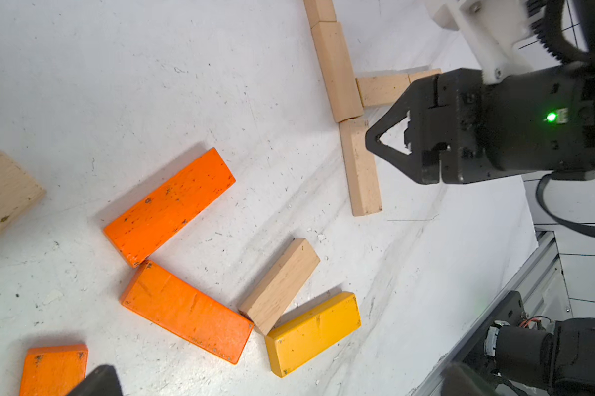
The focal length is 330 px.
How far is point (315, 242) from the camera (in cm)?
29.8
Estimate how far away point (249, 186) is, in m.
0.27
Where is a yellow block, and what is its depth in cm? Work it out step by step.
Location: (308, 335)
Endpoints: (302, 314), (323, 350)
Span in pixels = sqrt((323 - 302)**2 + (350 - 314)**2) = 42 px
Actual span ~ 3.5 cm
Distance = focal length * actual span / span in pixels = 330 * 3.5 / 42 = 27.5 cm
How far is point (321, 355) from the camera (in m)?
0.29
